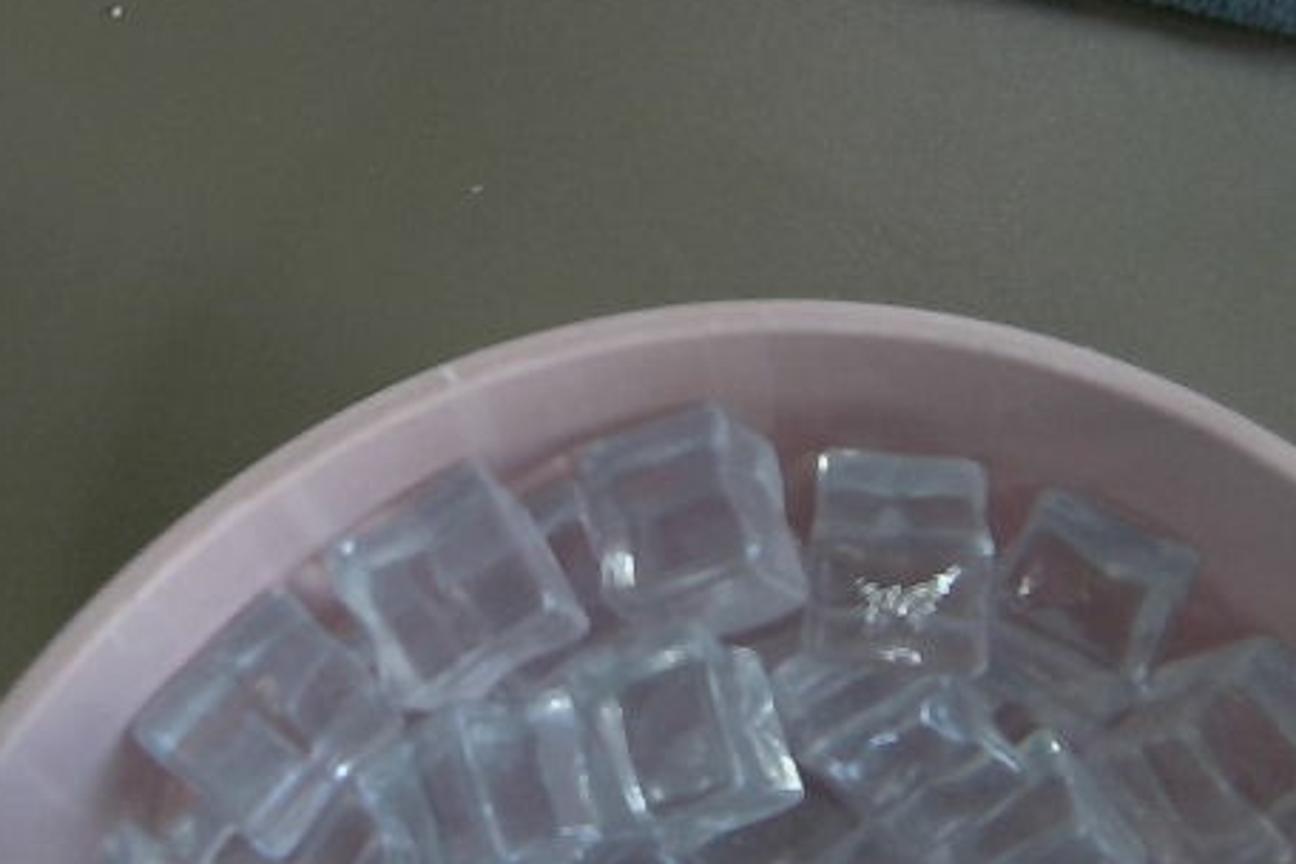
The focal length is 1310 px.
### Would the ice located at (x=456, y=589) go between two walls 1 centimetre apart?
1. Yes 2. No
2

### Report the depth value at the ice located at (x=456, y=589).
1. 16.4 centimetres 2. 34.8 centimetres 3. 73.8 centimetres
1

